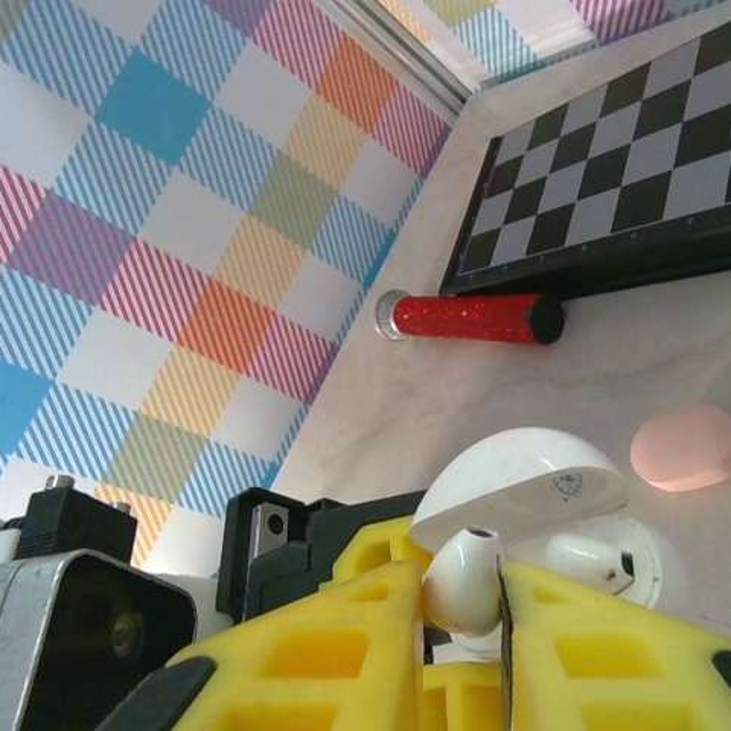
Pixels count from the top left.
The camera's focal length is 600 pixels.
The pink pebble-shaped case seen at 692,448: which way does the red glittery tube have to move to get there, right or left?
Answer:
right
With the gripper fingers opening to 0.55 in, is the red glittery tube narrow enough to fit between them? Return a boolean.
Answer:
false
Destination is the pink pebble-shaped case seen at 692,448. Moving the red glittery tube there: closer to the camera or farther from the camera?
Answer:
closer
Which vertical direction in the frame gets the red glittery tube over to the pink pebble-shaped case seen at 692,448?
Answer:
down
